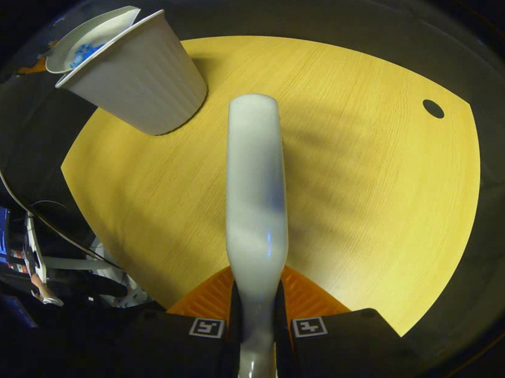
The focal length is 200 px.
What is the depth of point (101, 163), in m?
0.281
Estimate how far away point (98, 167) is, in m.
0.284
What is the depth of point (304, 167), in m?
0.195
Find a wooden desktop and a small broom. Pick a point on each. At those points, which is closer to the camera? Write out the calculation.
Wooden desktop: at (362, 199), depth ≈ 17.5 cm
Small broom: at (257, 199), depth ≈ 9.2 cm
Comparison: 9.2 < 17.5
Closer to the camera: small broom
